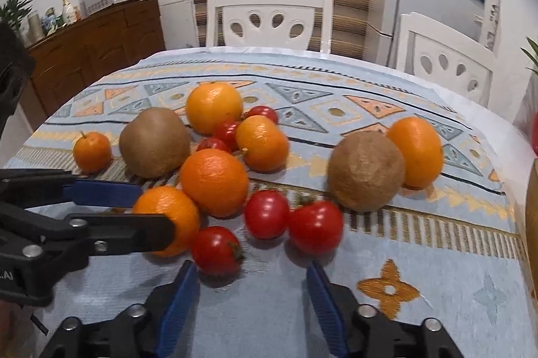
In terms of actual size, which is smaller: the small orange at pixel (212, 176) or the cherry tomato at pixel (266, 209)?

the cherry tomato

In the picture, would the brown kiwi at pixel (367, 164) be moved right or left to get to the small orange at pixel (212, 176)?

left

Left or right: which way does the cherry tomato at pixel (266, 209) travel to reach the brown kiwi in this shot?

right

